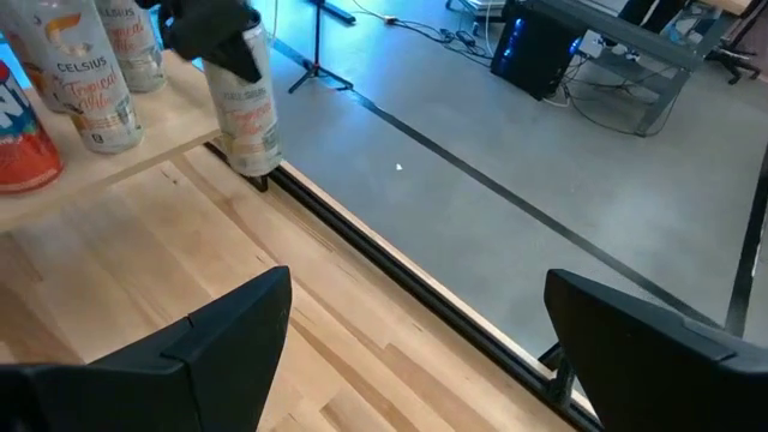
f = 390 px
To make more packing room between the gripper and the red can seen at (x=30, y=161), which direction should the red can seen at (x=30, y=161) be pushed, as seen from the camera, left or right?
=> Left.
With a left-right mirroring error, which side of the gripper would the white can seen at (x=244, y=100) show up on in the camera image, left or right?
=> Right.
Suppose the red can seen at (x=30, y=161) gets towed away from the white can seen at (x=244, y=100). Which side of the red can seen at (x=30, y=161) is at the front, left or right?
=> Left.
